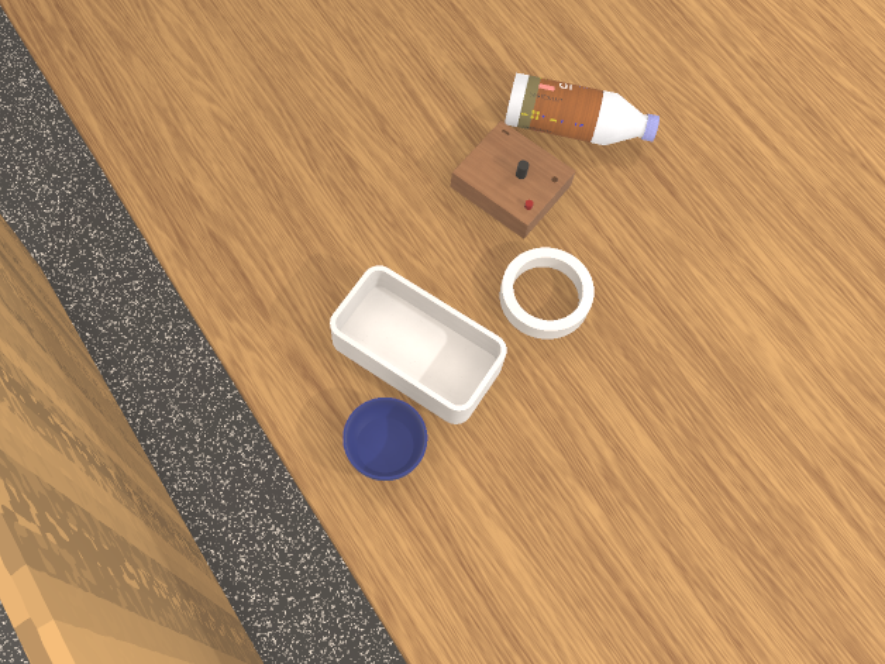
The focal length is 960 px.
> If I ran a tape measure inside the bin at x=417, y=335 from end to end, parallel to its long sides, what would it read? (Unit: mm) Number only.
163
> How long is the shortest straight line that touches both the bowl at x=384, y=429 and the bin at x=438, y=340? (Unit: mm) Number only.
17
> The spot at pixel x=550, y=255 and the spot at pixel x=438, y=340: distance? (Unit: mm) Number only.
156
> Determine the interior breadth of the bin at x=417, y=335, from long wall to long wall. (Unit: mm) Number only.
83
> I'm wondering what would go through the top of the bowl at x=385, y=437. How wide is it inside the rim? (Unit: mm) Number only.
81
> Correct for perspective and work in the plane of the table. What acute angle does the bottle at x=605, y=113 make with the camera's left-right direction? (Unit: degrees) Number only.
13
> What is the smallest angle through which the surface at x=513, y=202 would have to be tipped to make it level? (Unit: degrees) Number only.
0
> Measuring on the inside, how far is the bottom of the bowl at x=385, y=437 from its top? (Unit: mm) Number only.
28
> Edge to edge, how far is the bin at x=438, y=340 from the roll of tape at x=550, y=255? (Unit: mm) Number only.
38
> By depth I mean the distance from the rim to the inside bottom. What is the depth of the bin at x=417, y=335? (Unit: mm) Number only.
41
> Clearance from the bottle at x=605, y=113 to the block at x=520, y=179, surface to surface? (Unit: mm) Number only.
5
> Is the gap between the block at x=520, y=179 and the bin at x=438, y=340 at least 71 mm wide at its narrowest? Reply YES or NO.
YES
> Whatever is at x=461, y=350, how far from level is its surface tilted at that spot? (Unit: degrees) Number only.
0
